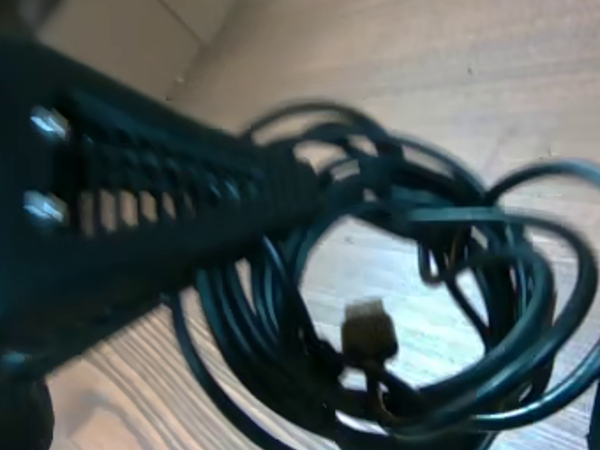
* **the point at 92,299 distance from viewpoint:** 11.4 centimeters
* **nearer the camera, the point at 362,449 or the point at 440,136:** the point at 362,449
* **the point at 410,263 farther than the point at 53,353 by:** 27.4 centimeters
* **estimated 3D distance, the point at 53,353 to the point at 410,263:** 30.3 centimeters
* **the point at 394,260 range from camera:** 41.1 centimeters
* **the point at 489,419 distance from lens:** 13.9 centimeters
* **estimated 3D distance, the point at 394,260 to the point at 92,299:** 31.6 centimeters
